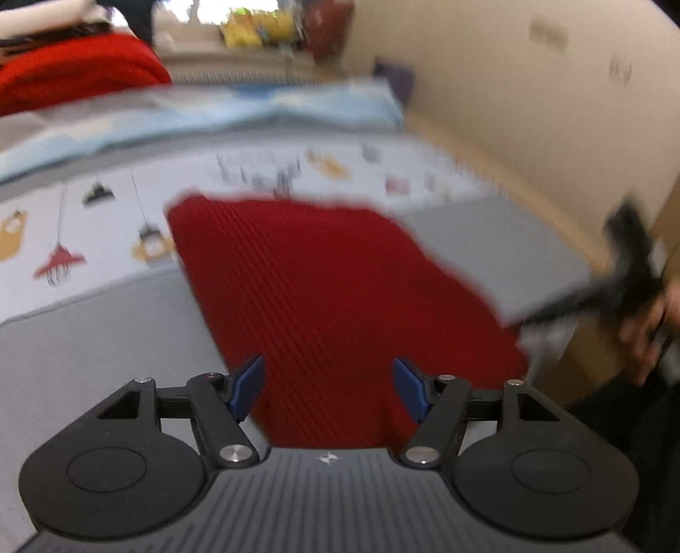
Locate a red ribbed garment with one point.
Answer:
[323,289]

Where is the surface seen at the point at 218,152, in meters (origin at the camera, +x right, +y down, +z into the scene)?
(-0.221, -0.257, 0.553)

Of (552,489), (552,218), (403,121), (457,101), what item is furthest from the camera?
(457,101)

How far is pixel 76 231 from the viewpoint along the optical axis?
316 mm

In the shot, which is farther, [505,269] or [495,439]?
[505,269]

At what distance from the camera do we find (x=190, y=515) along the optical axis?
1.58 inches

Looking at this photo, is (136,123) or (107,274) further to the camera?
(136,123)

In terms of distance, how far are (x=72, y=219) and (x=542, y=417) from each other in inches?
20.36

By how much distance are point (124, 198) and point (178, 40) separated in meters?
1.20

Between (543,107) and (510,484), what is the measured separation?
4.601 ft

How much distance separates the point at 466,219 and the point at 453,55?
43.44 inches

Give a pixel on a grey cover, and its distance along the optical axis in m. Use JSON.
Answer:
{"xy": [85, 340], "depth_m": 0.228}

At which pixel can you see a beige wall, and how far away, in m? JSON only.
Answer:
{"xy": [531, 106], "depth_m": 0.948}

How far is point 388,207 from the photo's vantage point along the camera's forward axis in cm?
53.0

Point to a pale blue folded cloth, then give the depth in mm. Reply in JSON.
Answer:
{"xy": [255, 111], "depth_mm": 708}

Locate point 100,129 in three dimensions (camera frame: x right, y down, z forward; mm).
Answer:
(-527, -353, 511)

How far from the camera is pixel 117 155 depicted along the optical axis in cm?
48.0

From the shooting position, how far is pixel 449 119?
1.26 meters

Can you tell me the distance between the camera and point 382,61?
48.29 inches

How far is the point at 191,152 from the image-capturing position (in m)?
0.53

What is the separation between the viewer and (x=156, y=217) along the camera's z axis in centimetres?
37.4

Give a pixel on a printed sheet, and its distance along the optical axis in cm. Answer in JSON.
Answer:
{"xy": [85, 221], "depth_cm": 33.3}
